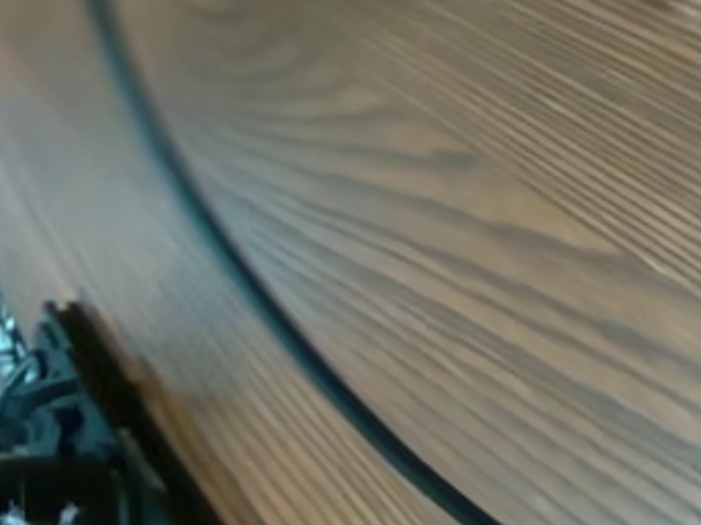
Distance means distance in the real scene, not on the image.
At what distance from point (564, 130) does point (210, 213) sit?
8.20 inches

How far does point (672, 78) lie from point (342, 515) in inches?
7.96

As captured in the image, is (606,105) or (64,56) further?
(64,56)

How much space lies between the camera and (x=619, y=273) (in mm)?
262

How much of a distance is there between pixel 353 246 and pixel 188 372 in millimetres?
131

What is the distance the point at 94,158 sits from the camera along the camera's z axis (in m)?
0.54

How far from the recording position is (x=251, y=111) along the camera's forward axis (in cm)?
41.9

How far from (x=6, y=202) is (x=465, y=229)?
43.4 cm

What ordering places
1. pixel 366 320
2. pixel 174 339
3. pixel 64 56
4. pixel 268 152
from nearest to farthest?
1. pixel 366 320
2. pixel 268 152
3. pixel 174 339
4. pixel 64 56

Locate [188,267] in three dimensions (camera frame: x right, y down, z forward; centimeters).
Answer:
(-7.9, 0.3, 45.0)

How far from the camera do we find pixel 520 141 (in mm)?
295

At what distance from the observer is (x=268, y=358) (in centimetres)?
39.3

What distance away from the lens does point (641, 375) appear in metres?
0.25

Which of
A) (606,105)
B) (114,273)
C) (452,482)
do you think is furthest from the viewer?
(114,273)

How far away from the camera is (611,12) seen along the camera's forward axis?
27.2 cm

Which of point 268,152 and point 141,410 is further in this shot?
point 141,410

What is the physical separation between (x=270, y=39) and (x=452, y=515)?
0.23 meters

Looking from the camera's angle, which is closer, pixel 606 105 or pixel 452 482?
pixel 606 105

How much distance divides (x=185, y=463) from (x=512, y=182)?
0.748 ft

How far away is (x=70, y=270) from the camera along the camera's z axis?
553mm

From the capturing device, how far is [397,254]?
1.101 feet

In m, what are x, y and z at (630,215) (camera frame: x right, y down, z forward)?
(0.084, -0.014, 0.261)

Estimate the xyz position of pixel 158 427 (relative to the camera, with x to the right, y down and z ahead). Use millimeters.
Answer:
(-95, 82, 456)
